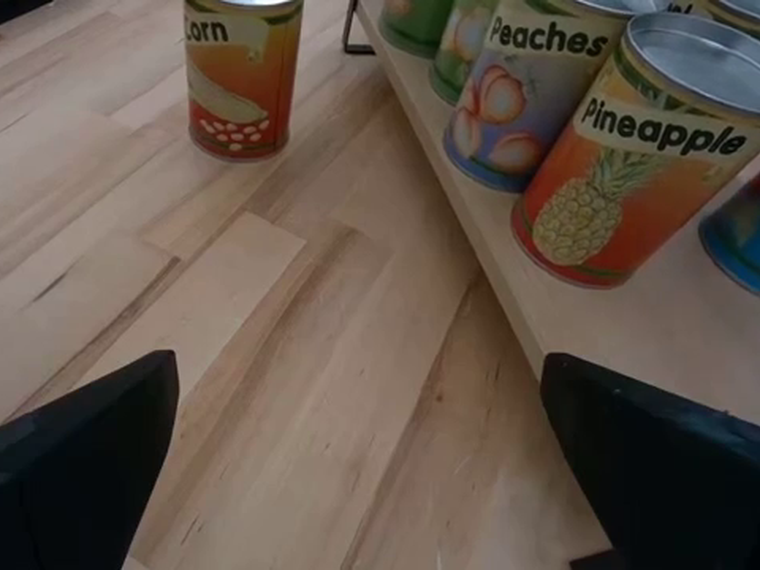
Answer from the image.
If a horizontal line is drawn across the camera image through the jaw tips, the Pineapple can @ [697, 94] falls above it.
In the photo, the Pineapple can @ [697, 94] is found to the right of the gripper.
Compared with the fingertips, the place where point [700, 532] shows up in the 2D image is lower.
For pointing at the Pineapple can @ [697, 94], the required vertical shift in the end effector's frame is up.
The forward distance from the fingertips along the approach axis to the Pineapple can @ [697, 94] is 0.09 metres.
